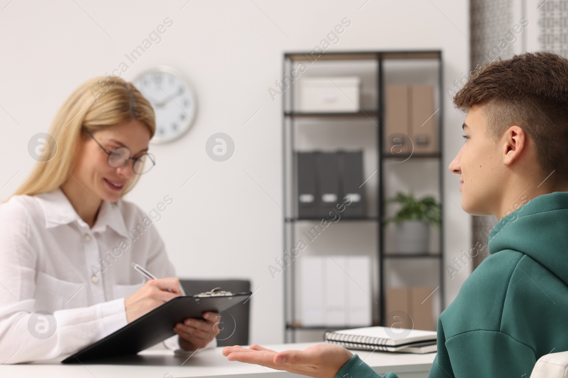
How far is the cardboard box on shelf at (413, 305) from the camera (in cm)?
297.3
